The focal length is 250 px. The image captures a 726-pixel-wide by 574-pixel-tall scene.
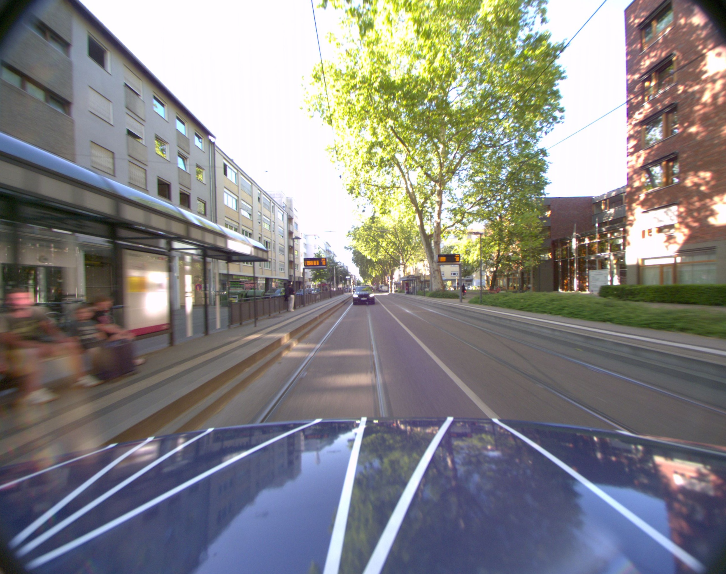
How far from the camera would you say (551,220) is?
36065mm

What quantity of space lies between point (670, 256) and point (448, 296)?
587 inches

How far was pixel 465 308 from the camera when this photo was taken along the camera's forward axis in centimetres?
1424

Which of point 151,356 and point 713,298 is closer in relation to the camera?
point 151,356

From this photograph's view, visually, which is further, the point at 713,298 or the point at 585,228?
the point at 585,228

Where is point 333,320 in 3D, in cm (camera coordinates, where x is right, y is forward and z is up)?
(-158, 1310, -155)

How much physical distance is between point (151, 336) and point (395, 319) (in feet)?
30.6

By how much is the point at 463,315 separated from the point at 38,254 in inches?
744

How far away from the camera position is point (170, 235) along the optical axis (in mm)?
4271

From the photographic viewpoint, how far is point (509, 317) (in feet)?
32.9

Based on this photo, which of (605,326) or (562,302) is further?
(562,302)

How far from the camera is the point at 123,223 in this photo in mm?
3426

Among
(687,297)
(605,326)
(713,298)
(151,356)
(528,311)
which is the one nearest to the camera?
(151,356)

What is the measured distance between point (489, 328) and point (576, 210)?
38.9 meters

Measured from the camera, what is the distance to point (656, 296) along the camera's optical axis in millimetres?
14936

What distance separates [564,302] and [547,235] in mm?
29682

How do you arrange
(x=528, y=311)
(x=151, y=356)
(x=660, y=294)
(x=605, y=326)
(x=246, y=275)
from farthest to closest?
(x=246, y=275) → (x=660, y=294) → (x=528, y=311) → (x=605, y=326) → (x=151, y=356)

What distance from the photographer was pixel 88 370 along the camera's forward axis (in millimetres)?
3469

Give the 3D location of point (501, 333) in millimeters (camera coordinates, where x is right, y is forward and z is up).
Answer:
(4616, 8580, -1458)

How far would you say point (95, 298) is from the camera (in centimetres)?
1843

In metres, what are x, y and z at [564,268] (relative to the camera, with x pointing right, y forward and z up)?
(28.42, 36.25, 3.06)

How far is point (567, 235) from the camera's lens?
36141 mm

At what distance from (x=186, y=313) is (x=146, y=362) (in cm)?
169
